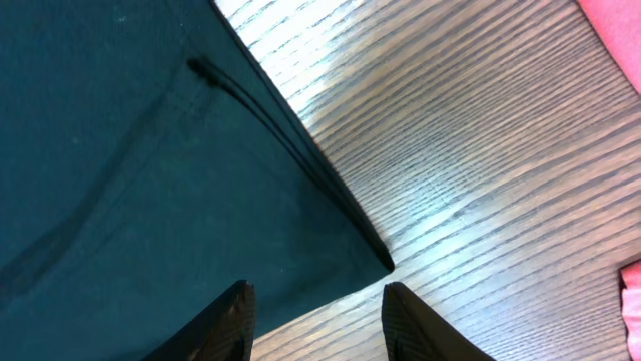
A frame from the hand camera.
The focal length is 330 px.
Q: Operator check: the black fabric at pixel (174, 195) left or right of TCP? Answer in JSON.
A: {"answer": "left"}
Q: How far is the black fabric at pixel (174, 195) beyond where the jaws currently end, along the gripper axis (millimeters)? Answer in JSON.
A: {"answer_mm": 105}
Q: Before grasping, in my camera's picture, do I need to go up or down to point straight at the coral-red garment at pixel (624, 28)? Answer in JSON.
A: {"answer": "up"}
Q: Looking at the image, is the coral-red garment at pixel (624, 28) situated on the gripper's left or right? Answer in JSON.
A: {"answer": "right"}
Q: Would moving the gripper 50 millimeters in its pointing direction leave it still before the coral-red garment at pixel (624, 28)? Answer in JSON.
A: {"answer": true}
